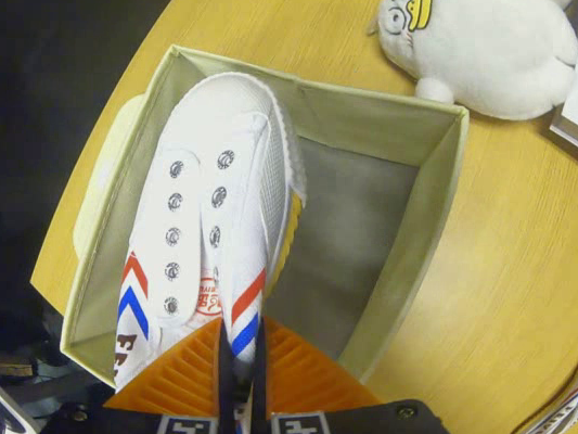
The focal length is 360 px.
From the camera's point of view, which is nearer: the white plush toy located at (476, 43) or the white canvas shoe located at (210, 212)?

It looks like the white canvas shoe is nearer.

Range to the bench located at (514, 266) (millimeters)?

Somewhere near 306 millimeters.

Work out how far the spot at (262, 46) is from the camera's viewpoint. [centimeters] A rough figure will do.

Around 39 centimeters.

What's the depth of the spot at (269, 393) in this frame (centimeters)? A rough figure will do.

Close to 9 centimeters.

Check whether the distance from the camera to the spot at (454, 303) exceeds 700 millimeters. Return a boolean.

false

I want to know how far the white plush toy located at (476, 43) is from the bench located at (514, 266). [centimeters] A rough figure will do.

About 24 centimeters.

